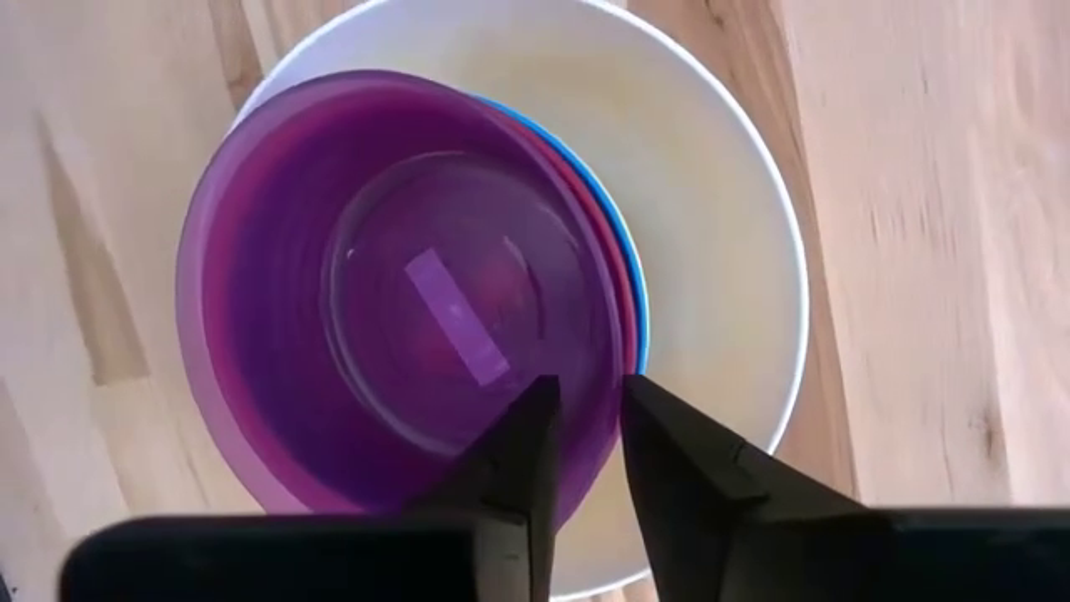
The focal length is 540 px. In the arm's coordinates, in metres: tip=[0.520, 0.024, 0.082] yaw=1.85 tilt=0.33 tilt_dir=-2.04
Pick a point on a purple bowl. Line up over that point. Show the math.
Purple bowl: pixel (395, 285)
Spot straight below the gripper: (628, 328)
Gap right in the picture ≈ -0.062 m
Gap up in the picture ≈ 0.017 m
Picture right, in the arm's axes = (cos(yaw), sin(yaw)) = (cos(1.85), sin(1.85)) = (-0.276, 0.961)
Picture up, in the arm's axes = (-sin(yaw), cos(yaw)) = (-0.961, -0.276)
Move = gap right × picture right + gap up × picture up = -0.062 × (-0.276, 0.961) + 0.017 × (-0.961, -0.276) = (0.001, -0.064) m
New position = tip + move = (0.520, 0.024) + (0.001, -0.064) = (0.521, -0.040) m
Distance to move = √(0.001² + (-0.064)²) = 0.064 m
Lined up already (within 0.02 m)? 0.064 ≥ 0.02, so no
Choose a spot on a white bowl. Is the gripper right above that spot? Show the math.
White bowl: pixel (565, 59)
Spot straight below the gripper: (628, 328)
Gap right in the picture ≈ -0.019 m
Gap up in the picture ≈ 0.085 m
Picture right, in the arm's axes = (cos(yaw), sin(yaw)) = (cos(1.85), sin(1.85)) = (-0.276, 0.961)
Picture up, in the arm's axes = (-sin(yaw), cos(yaw)) = (-0.961, -0.276)
Move = gap right × picture right + gap up × picture up = -0.019 × (-0.276, 0.961) + 0.085 × (-0.961, -0.276) = (-0.076, -0.042) m
New position = tip + move = (0.520, 0.024) + (-0.076, -0.042) = (0.444, -0.018) m
Distance to move = √((-0.076)² + (-0.042)²) = 0.087 m
Lined up (within 0.02 m)? 0.087 ≥ 0.02, so no
